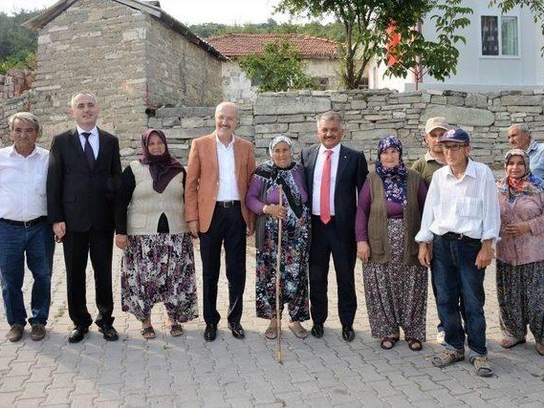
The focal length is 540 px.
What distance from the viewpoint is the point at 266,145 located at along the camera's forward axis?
9.37 m

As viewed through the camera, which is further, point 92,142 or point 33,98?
point 33,98

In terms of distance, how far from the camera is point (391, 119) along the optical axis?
945 cm

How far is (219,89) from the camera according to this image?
15047 millimetres

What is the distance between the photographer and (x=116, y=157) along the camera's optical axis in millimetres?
4512

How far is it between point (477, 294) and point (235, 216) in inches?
76.5

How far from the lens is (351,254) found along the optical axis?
4424 millimetres

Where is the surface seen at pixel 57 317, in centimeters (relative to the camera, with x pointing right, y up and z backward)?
(-202, -107, -512)

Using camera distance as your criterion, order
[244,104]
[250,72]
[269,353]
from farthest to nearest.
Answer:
[250,72] > [244,104] > [269,353]

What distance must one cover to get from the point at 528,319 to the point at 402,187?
1.38m

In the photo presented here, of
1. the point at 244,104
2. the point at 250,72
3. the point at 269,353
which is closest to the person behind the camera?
the point at 269,353

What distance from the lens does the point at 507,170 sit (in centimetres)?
403

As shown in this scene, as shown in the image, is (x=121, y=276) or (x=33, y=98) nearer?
(x=121, y=276)

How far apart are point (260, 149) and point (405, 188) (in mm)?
5468

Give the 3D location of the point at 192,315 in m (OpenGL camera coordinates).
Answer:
(-0.67, -0.95, -4.59)

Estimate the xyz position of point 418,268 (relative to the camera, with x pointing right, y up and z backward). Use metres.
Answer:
(1.12, -0.49, -4.13)

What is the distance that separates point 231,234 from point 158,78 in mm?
6683

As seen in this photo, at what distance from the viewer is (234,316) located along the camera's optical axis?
4568 mm

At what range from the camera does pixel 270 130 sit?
935cm

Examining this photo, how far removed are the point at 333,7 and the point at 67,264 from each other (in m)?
7.24

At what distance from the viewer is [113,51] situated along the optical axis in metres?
9.94

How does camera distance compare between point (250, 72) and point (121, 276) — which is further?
point (250, 72)

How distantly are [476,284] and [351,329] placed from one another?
117 centimetres
